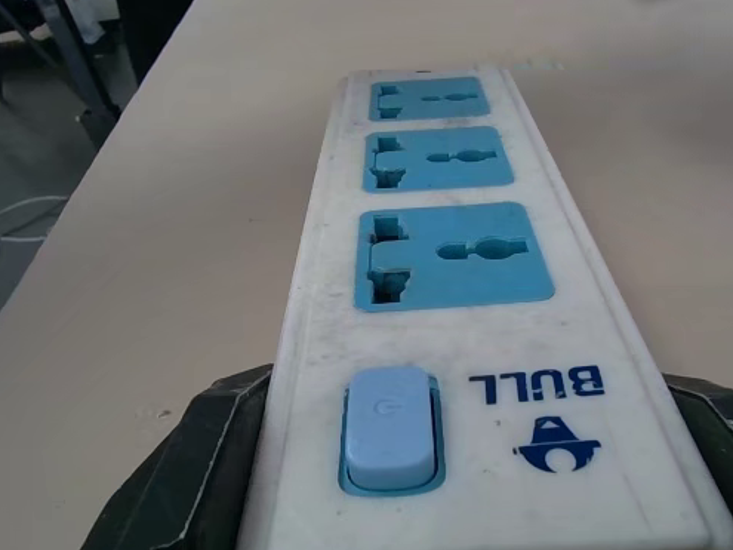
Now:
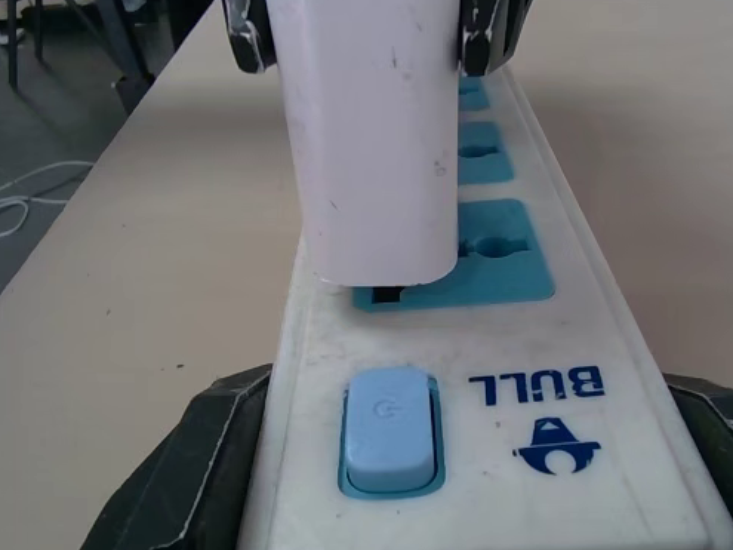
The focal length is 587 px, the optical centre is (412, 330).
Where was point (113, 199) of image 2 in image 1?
[90, 231]
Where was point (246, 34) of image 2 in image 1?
moved
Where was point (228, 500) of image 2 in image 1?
on the gripper
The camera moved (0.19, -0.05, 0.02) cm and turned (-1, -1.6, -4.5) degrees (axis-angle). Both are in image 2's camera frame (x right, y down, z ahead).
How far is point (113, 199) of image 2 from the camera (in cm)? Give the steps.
Same point in image 1: (90, 231)
Lens distortion: small
With the camera's turn undone = (90, 231) rotated by (1, 1.6, 4.5) degrees = (119, 198)
Parallax in x = 119 - 113 = 6 px, too small to triangulate
Depth by eye ~ 22.2 cm
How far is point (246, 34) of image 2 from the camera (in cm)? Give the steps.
Same point in image 1: it moved, so can't triangulate
Depth by eye ~ 7.3 cm
